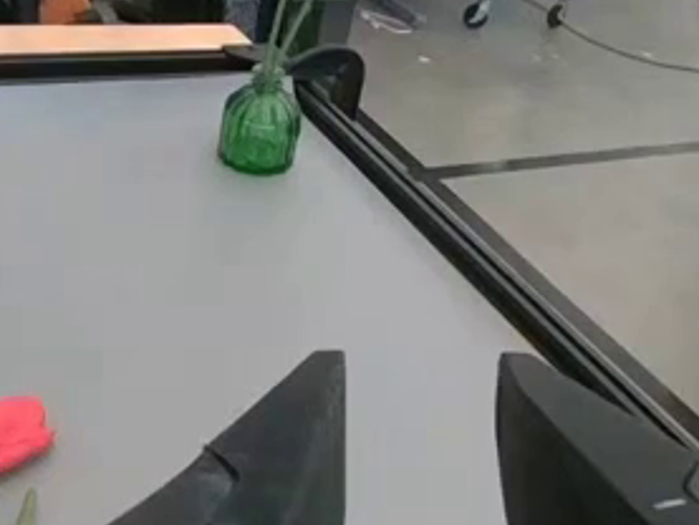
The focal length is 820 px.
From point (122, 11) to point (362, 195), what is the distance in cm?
190.8

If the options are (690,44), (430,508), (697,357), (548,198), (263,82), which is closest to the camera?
(430,508)

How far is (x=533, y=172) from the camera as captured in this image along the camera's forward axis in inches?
110.81

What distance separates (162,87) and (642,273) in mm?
1947

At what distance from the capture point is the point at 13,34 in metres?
0.76

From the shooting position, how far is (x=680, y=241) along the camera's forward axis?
2618mm

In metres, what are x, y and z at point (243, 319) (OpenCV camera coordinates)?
(-0.068, 0.036, 0.521)

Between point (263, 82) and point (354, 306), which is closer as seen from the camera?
point (354, 306)

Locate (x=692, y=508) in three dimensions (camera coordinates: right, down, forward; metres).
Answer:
(0.027, 0.020, 0.065)

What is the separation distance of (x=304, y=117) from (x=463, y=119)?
236.5 centimetres

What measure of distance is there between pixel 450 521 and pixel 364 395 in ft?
0.31

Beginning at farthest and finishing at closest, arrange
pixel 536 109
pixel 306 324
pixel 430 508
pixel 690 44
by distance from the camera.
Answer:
pixel 690 44 > pixel 536 109 > pixel 306 324 > pixel 430 508

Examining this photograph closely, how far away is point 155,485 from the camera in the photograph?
0.40 m

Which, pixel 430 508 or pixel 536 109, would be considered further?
pixel 536 109

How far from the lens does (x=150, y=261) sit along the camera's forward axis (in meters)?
0.55

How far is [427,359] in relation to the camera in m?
0.53

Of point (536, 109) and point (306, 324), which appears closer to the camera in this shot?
point (306, 324)

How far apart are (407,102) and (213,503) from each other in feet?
10.17

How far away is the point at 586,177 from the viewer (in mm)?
2861

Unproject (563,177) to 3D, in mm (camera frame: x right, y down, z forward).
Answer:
(744, -295, 2823)

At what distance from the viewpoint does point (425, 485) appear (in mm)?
439

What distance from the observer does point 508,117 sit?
3.17 metres

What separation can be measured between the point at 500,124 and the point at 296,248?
8.596ft
